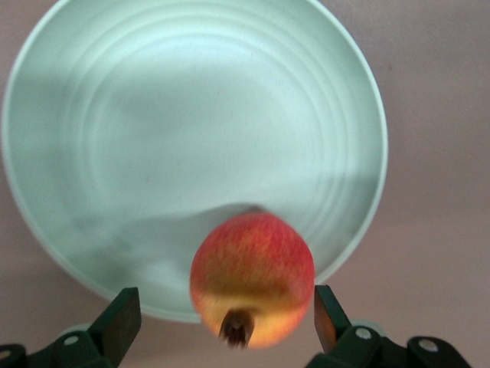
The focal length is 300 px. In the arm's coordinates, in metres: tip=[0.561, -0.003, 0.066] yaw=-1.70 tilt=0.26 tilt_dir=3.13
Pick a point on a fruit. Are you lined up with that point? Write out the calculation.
Fruit: pixel (253, 276)
Going straight down, the gripper lands at: (227, 293)
Gap right in the image ≈ 0.014 m
Gap up in the image ≈ 0.015 m
Image right, in the arm's axes = (cos(yaw), sin(yaw)) = (cos(-1.70), sin(-1.70)) = (-0.129, -0.992)
Image up, in the arm's axes = (-sin(yaw), cos(yaw)) = (0.992, -0.129)
Move = gap right × image right + gap up × image up = 0.014 × (-0.129, -0.992) + 0.015 × (0.992, -0.129) = (0.013, -0.016) m
Goal = tip + move = (0.561, -0.003) + (0.013, -0.016) = (0.574, -0.019) m
Length of the move = √(0.013² + (-0.016)²) = 0.021 m
Lined up (within 0.02 m)? 0.021 ≥ 0.02, so no
